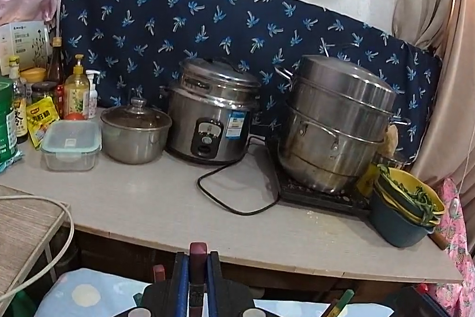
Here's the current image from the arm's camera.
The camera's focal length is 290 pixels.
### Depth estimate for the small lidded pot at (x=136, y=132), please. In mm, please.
675 mm, roughly.

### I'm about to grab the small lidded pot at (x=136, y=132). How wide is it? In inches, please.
Something like 6.8 in.

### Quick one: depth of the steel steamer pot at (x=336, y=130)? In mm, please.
The depth is 599 mm.

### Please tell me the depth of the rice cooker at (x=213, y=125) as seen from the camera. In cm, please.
I'd estimate 70.9 cm.

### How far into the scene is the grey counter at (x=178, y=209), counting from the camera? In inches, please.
Looks like 23.7 in.

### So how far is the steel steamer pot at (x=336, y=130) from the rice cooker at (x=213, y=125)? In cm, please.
roughly 30.4 cm

